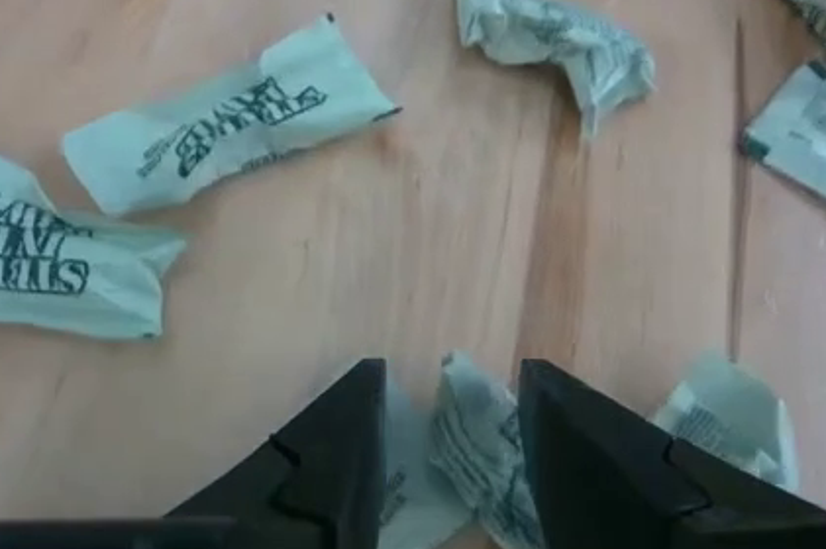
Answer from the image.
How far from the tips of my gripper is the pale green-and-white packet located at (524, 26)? Close to 0.078 m.
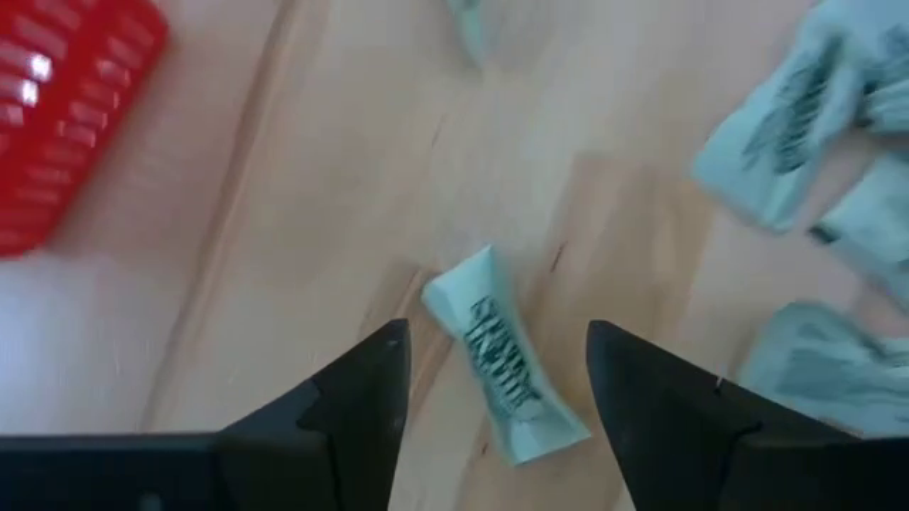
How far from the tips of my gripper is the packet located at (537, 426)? Close to 0.038 m.
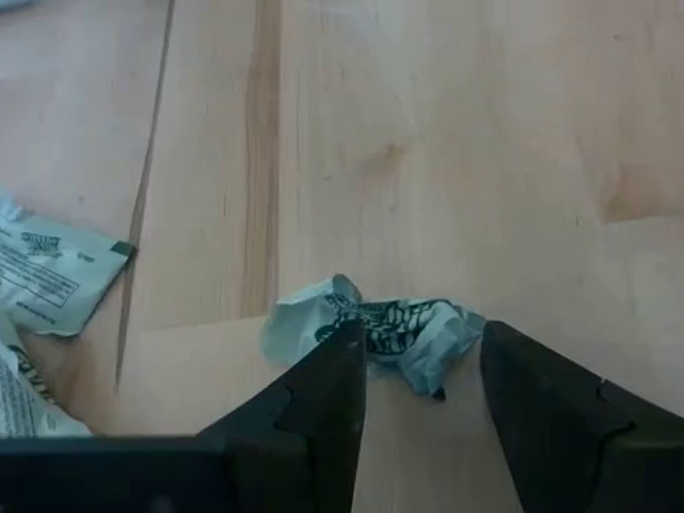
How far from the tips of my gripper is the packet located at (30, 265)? Close to 0.117 m.
